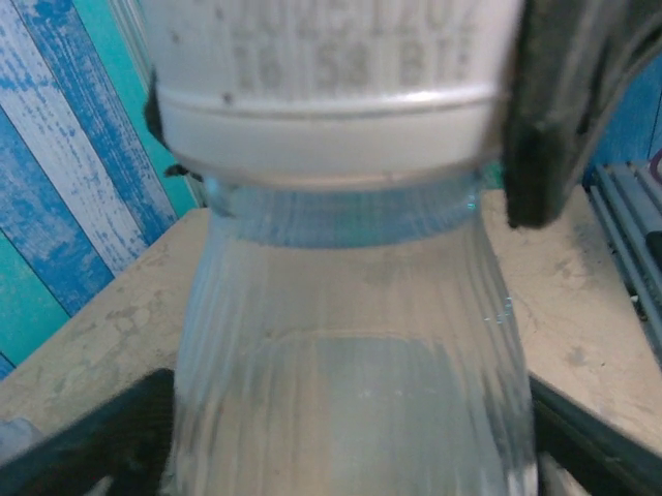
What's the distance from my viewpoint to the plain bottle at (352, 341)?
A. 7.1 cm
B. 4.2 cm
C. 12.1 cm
A
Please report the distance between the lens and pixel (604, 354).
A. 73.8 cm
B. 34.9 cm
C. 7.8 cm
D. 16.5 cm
B
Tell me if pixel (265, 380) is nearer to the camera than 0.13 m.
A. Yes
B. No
A
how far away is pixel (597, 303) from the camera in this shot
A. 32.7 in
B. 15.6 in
B
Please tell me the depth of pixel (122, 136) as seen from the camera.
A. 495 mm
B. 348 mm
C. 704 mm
C
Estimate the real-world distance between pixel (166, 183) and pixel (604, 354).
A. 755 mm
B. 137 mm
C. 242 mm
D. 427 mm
A
